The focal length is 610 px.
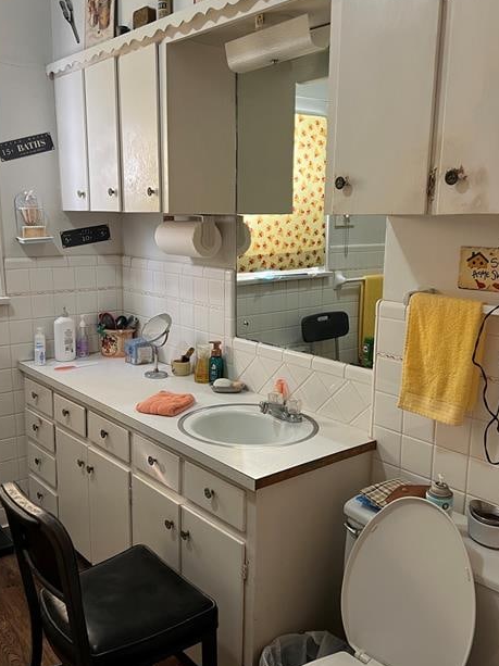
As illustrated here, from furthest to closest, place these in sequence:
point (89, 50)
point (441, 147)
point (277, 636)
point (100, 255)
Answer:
1. point (100, 255)
2. point (89, 50)
3. point (277, 636)
4. point (441, 147)

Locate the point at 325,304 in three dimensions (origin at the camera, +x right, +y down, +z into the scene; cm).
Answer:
(27, -10, 219)

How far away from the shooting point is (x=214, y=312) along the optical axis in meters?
2.67

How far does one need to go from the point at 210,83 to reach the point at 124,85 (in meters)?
0.37

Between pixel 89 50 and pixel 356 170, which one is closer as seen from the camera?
pixel 356 170

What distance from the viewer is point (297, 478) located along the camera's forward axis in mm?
1799

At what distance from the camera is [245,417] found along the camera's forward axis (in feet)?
7.51

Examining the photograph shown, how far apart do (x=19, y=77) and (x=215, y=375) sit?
5.47ft

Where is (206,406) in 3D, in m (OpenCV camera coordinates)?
(-0.16, 0.28, 2.31)

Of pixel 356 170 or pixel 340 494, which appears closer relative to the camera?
pixel 356 170

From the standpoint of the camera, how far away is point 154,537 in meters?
2.16

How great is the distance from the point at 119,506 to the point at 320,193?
4.56 feet

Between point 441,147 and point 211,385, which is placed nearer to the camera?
point 441,147

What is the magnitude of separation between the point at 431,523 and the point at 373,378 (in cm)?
54

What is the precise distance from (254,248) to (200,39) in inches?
31.0

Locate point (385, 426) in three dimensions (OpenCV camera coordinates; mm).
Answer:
(428, 295, 1932)

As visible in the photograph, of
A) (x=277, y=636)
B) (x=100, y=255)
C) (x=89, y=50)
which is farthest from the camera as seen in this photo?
(x=100, y=255)

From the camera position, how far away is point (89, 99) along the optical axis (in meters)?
2.70

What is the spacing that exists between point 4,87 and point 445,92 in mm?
2181

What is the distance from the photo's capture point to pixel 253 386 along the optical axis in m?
2.50

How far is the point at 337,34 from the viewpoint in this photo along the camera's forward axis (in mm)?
1619

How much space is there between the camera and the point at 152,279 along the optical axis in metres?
3.04

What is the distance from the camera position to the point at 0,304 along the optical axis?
291 centimetres
